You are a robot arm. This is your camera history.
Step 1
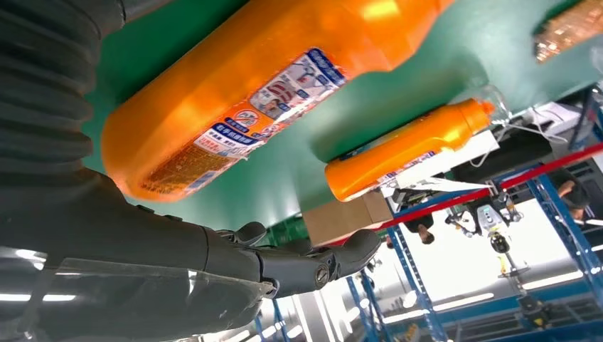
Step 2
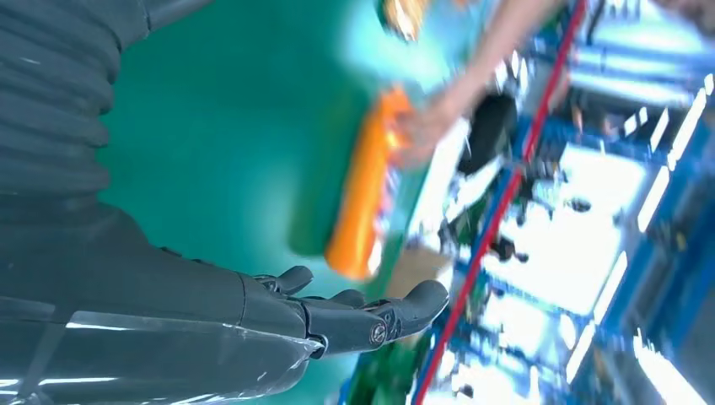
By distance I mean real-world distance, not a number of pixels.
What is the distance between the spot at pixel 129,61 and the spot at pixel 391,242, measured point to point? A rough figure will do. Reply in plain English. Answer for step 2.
Roughly 2 feet in a straight line.
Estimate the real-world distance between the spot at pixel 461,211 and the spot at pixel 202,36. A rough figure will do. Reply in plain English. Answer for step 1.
It comes to 14 feet.
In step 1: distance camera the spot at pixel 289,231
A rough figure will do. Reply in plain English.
Looks like 10 feet.
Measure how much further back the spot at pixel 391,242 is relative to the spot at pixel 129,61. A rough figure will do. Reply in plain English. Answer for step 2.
Roughly 2 feet farther from the camera.
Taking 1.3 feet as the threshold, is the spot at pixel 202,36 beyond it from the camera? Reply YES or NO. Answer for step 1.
NO.
